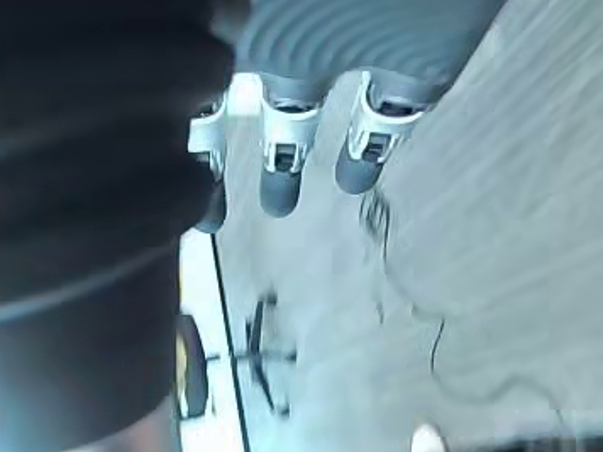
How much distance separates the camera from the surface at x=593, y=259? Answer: 87.9 centimetres.
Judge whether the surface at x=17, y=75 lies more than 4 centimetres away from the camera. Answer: Yes.
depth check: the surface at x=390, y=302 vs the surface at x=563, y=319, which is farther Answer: The surface at x=390, y=302.
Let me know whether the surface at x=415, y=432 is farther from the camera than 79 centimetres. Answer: Yes.
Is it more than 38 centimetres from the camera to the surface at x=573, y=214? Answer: Yes.
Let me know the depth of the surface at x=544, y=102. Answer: 93.0 centimetres.
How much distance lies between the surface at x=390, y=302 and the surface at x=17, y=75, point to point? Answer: 136.6 centimetres.
